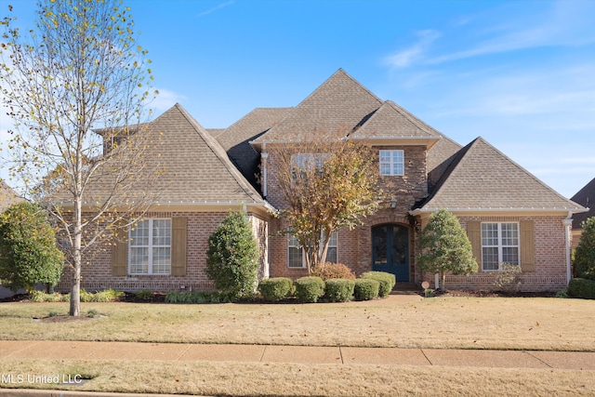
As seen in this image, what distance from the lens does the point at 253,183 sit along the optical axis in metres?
21.1

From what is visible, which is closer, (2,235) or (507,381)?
(507,381)

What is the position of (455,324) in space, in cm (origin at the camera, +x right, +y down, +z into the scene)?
(328, 263, 1055)

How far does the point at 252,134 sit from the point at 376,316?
13.7 metres

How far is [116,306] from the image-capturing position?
13422 mm

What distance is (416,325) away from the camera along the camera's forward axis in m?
10.4

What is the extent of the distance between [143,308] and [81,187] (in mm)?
3523

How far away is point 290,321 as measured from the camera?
10.9 meters

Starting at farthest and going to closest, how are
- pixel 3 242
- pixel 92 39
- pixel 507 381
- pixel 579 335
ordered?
pixel 3 242
pixel 92 39
pixel 579 335
pixel 507 381

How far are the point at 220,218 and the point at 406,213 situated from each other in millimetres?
7547

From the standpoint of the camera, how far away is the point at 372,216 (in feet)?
64.6

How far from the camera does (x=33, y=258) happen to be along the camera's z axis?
14.8 meters

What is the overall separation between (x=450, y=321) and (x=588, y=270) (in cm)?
881

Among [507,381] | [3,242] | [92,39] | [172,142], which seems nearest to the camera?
[507,381]

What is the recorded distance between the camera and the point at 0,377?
673 cm

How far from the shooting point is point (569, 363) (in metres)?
7.61

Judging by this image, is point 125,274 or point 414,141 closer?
point 125,274

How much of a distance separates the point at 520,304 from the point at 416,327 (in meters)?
5.74

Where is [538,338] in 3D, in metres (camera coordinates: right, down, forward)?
(4.36, 2.54, 9.16)

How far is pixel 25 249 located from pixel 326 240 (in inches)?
360

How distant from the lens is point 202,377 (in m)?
6.74

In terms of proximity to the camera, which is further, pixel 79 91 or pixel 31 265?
pixel 31 265

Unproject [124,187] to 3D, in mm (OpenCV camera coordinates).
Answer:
(-4410, -284, 12906)
